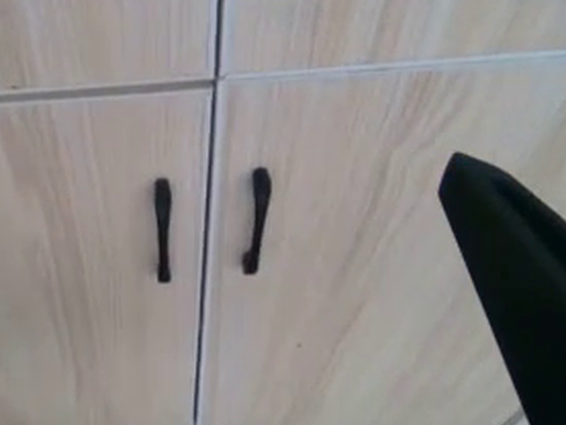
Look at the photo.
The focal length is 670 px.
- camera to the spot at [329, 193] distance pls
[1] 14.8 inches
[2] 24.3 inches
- [2]
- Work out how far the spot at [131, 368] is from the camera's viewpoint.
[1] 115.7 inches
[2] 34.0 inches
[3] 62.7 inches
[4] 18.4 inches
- [2]
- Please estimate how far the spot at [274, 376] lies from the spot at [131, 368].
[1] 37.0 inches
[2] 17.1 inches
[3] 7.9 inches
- [3]
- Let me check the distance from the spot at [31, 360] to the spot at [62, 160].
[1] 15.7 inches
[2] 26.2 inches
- [1]
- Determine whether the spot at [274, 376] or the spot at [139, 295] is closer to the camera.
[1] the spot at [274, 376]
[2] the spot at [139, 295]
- [2]
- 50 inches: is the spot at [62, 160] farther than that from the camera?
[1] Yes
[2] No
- [2]
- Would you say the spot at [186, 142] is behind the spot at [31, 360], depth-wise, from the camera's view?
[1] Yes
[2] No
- [2]
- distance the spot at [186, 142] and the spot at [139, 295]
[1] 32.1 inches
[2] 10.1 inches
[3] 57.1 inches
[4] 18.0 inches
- [2]
